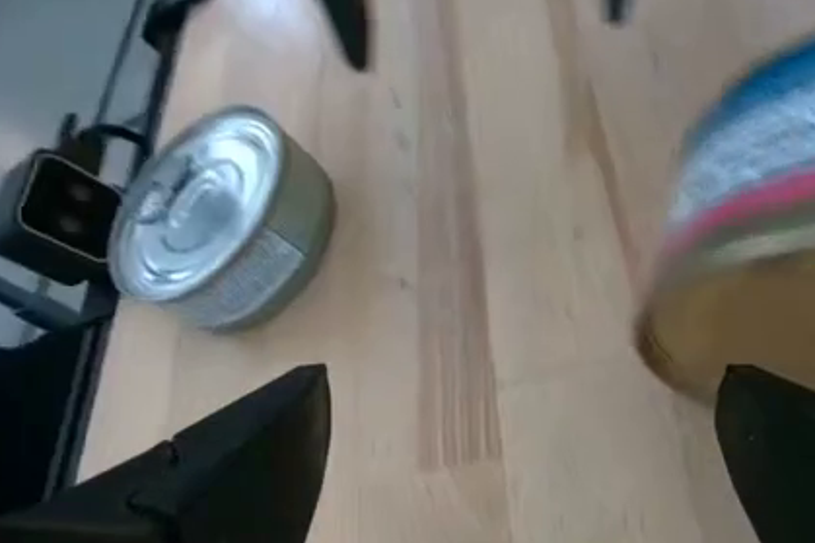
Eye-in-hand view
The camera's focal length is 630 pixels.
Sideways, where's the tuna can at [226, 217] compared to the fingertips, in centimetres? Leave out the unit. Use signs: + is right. -9.3
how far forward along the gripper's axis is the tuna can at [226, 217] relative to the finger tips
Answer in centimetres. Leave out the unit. 11.9
